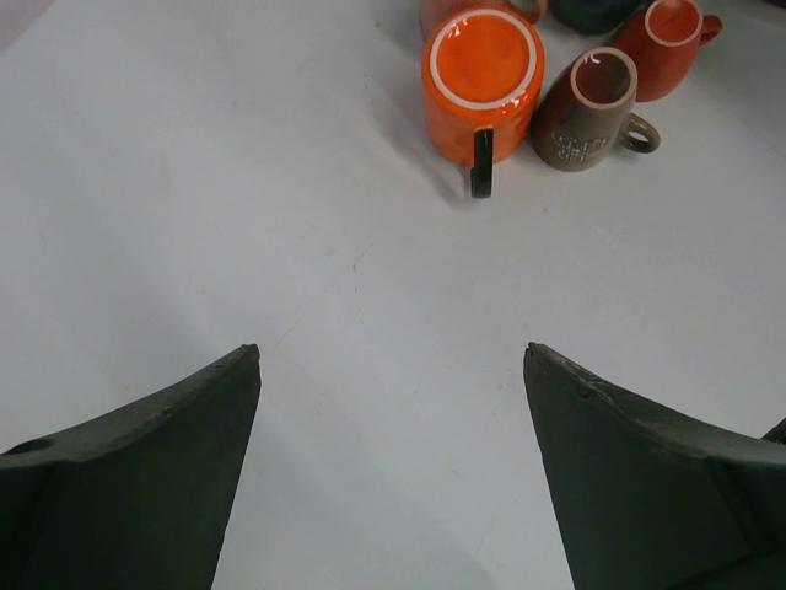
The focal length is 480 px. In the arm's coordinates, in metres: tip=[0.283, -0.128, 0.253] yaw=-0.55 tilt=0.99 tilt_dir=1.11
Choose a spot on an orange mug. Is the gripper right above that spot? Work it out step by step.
Orange mug: at (484, 60)
Spot straight below the gripper: (435, 350)
Error right in the picture ≈ 0.042 m
Error up in the picture ≈ 0.192 m
Picture right, in the arm's axes = (cos(yaw), sin(yaw)) = (cos(-0.55), sin(-0.55)) = (0.853, -0.523)
Picture up, in the arm's axes = (-sin(yaw), cos(yaw)) = (0.523, 0.853)
Move = error right * picture right + error up * picture up = 0.042 * (0.853, -0.523) + 0.192 * (0.523, 0.853) = (0.136, 0.142) m
Target = tip + move = (0.283, -0.128) + (0.136, 0.142) = (0.419, 0.014) m
Distance to move = sqrt(0.136^2 + 0.142^2) = 0.197 m
Lined up (within 0.02 m)? 0.197 >= 0.02, so no
